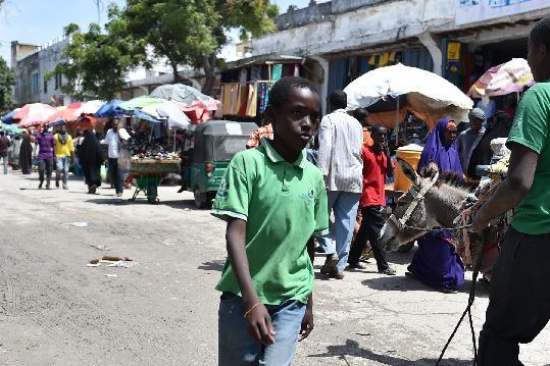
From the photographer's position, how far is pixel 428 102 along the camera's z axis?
11952mm

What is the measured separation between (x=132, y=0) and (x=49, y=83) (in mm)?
37192

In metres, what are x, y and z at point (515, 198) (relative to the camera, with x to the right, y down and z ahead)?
(1.10, 0.07, 3.22)

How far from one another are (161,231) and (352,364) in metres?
7.18

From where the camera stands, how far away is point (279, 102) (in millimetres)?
3030

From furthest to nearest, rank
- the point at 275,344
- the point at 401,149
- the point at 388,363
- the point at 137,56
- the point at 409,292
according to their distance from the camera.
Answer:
the point at 137,56, the point at 401,149, the point at 409,292, the point at 388,363, the point at 275,344

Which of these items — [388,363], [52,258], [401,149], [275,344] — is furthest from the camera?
[401,149]

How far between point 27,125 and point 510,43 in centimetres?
2655

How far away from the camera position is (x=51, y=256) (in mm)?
9229

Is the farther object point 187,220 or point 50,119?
point 50,119

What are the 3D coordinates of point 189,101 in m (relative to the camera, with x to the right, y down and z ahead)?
(-2.80, -2.67, 24.20)

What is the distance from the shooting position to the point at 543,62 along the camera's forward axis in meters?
3.49

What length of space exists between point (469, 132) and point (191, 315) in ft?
17.8

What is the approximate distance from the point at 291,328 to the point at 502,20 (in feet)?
44.7

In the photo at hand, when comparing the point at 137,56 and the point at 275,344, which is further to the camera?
the point at 137,56

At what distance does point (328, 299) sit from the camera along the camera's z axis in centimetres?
715

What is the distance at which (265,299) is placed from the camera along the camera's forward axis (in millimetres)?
2965

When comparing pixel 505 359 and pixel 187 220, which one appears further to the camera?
pixel 187 220

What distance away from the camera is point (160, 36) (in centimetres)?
2891

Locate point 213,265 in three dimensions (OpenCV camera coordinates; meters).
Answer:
(-0.74, 1.01, 8.81)

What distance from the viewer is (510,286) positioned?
3.42 m

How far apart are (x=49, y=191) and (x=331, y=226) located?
14116mm

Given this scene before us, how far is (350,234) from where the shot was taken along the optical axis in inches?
324
